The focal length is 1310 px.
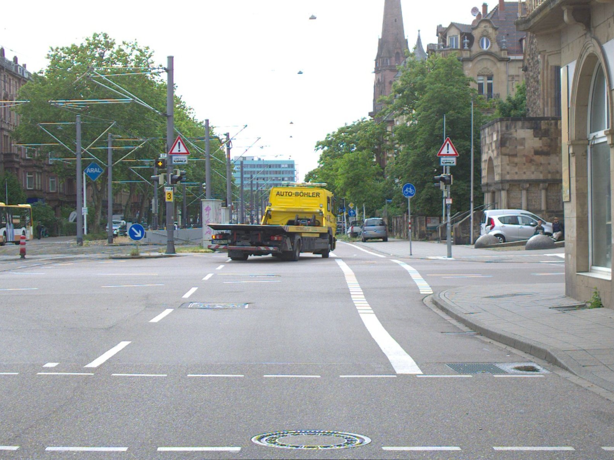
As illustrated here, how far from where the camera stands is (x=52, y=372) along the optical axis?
12477 mm

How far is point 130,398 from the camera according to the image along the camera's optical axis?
10.6m

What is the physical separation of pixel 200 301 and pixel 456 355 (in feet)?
31.2

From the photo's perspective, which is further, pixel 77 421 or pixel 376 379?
pixel 376 379

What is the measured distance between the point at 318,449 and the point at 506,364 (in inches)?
215

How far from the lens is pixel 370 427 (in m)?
9.33

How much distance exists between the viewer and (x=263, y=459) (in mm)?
8017

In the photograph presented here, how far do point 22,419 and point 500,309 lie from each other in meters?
12.4

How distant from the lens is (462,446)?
334 inches

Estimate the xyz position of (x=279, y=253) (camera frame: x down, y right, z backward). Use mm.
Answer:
(760, -869, -41938)

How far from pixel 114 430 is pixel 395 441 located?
6.33 ft

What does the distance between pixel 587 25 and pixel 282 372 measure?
965 cm

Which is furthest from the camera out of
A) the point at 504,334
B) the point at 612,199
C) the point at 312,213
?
the point at 312,213

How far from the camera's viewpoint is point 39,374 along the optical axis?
12226 millimetres

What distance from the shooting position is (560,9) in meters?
20.5

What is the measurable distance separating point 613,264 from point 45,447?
14.2 m

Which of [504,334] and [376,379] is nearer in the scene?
[376,379]

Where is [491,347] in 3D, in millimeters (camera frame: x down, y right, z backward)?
(1391, 2197, -15722)

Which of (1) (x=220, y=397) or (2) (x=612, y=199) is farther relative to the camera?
(2) (x=612, y=199)

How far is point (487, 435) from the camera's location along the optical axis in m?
8.84

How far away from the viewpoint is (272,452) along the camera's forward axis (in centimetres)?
826

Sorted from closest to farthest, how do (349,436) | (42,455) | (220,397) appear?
(42,455) < (349,436) < (220,397)

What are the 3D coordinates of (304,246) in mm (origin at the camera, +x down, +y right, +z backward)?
(547, -84, -44236)
